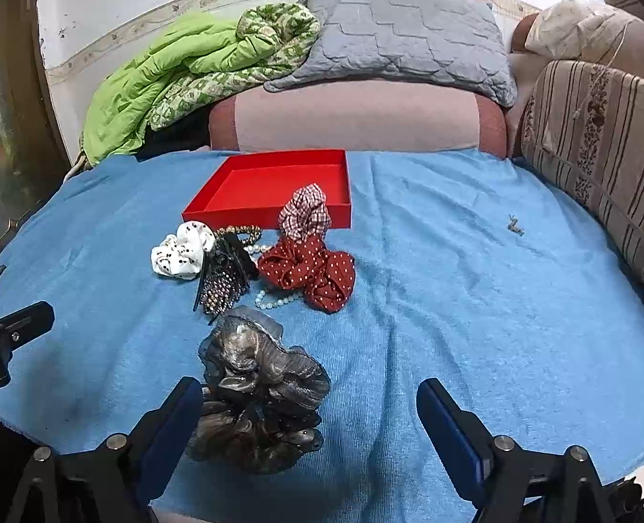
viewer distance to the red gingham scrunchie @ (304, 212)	31.8 centimetres
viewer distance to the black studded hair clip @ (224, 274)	26.5 centimetres
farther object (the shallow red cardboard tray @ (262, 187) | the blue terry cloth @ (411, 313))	the shallow red cardboard tray
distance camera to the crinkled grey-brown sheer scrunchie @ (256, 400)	14.9 centimetres
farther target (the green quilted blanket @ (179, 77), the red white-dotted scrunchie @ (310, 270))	the green quilted blanket
